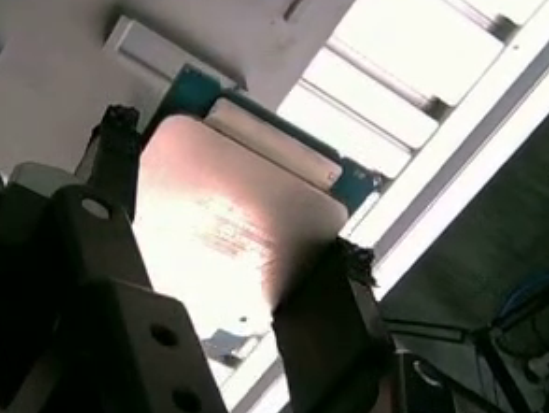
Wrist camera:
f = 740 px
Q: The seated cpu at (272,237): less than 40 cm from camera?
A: I'd need a view that shows the seated cpu, and this one doesn't.
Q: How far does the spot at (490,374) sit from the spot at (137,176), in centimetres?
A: About 126.1 cm.
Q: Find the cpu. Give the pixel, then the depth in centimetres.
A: (217,242), 15.1 cm
